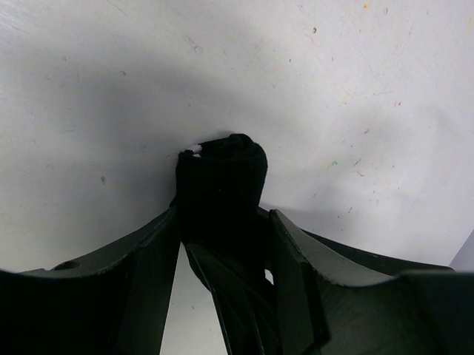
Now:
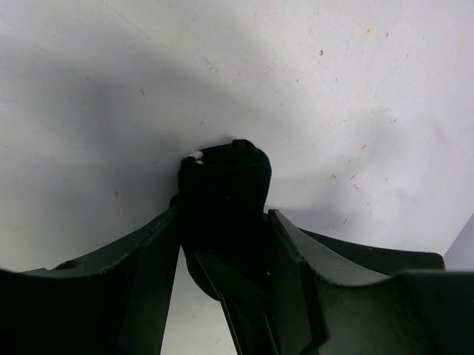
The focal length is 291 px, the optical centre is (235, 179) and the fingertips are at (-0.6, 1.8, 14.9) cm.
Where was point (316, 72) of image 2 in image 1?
[310, 51]
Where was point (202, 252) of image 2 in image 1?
[194, 243]
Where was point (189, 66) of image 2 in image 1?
[172, 46]
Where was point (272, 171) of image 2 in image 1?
[268, 165]
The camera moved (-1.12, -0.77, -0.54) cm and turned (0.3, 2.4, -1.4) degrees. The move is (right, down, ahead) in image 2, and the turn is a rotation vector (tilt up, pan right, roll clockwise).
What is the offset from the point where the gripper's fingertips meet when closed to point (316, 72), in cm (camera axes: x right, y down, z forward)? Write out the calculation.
Match in image 1: (310, 51)
Lens distortion: small
Corrected for the turn = (310, 51) rotated by (-0.3, -2.4, 1.4) degrees = (300, 56)
Parallax in x = 300 - 316 = -16 px
Pixels from centre = 300 - 235 = 65 px
Depth = (focal length * move right - pixels from centre * move ahead) / parallax = (291 * (-1.12) - 65 * (-0.54)) / (-16) = (-325.92 - (-35.1)) / (-16) = -290.82 / (-16) = 18.2 cm
Right of the camera = (x - centre x) * depth / focal length = (316 - 235) * 18.2 / 291 = 5.1 cm
Down from the camera = (y - centre y) * depth / focal length = (72 - 179) * 18.2 / 291 = -6.7 cm
From the fingertips = (right, down, depth) - fingertips = (5.1, -6.7, 18.2) - (-0.6, 1.8, 14.9) = (5.7, -8.5, 3.3) cm
Between the fingers? no
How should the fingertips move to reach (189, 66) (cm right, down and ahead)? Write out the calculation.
Match in image 1: (172, 46)
Lens distortion: small
Corrected for the turn = (172, 46) rotated by (-0.3, -2.4, 1.4) degrees = (163, 45)
Parallax in x = 163 - 189 = -26 px
Pixels from centre = 163 - 235 = -72 px
Depth = (focal length * move right - pixels from centre * move ahead) / parallax = (291 * (-1.12) - (-72) * (-0.54)) / (-26) = (-325.92 - 38.88) / (-26) = -364.8 / (-26) = 14.0 cm
Right of the camera = (x - centre x) * depth / focal length = (189 - 235) * 14.0 / 291 = -2.2 cm
Down from the camera = (y - centre y) * depth / focal length = (66 - 179) * 14.0 / 291 = -5.4 cm
From the fingertips = (right, down, depth) - fingertips = (-2.2, -5.4, 14.0) - (-0.6, 1.8, 14.9) = (-1.6, -7.2, -0.9) cm
Between the fingers? no
